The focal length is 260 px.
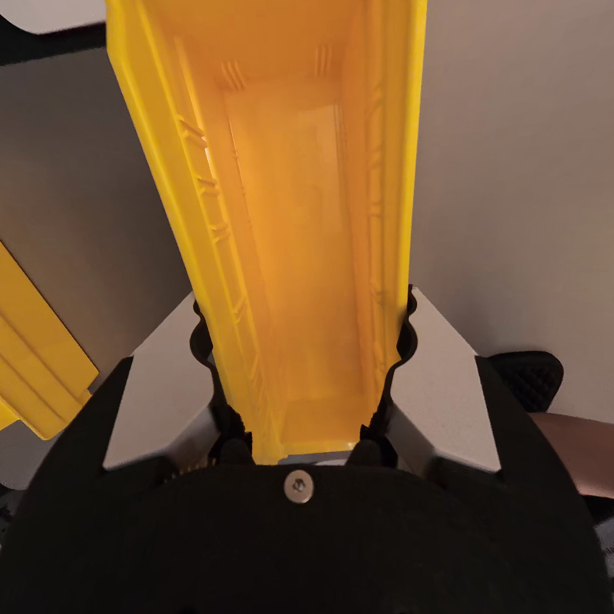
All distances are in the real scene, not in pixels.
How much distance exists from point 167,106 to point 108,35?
0.081 feet

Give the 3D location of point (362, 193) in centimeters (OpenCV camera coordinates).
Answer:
(3.5, -7.1, 16.2)

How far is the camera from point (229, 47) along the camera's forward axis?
13.7 centimetres

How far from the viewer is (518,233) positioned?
0.908ft

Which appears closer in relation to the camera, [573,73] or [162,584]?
[162,584]

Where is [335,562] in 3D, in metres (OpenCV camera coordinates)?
(0.005, 0.041, 0.041)

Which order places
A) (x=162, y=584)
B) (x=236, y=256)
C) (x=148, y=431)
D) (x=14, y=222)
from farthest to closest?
(x=14, y=222)
(x=236, y=256)
(x=148, y=431)
(x=162, y=584)

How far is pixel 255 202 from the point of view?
0.198m

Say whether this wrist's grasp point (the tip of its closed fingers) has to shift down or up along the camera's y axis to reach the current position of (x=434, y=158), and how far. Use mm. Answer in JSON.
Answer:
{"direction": "up", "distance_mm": 125}

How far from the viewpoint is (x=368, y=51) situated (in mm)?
123

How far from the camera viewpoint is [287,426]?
0.801 ft

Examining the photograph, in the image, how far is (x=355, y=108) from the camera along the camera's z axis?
0.151 meters

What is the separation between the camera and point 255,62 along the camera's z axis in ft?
0.493

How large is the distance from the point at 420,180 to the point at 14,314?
43.5 centimetres

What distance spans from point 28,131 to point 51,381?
0.251 metres

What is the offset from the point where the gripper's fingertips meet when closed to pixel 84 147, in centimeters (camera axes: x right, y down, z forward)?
(-20.1, -12.9, 8.0)

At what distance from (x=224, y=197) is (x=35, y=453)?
60.3cm

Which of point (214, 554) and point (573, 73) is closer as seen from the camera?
point (214, 554)

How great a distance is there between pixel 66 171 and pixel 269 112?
21.1 cm

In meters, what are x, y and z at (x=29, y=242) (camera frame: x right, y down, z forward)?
(-0.293, -0.068, 0.273)

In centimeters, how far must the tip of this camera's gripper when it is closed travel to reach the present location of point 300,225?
7.2

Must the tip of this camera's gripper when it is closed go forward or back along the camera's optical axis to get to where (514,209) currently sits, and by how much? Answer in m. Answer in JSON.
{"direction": "forward", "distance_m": 0.112}

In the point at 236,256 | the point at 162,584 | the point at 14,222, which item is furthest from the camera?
the point at 14,222

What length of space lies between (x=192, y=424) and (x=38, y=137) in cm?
32.0

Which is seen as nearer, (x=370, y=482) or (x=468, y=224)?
(x=370, y=482)

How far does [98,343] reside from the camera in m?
0.337

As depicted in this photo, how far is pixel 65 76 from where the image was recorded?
20.9cm
